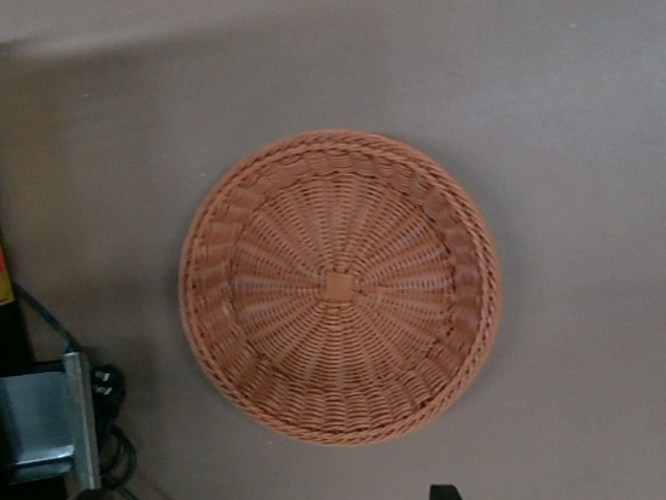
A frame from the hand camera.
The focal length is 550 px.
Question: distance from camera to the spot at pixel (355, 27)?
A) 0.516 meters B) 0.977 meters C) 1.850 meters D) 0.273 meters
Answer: A

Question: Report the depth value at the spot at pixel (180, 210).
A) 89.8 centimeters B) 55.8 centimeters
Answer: B

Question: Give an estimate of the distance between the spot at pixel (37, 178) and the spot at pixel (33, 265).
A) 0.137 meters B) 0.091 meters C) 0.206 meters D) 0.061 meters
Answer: B

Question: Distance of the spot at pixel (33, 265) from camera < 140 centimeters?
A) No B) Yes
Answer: B

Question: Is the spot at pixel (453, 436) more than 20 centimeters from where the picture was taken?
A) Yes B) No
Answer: A

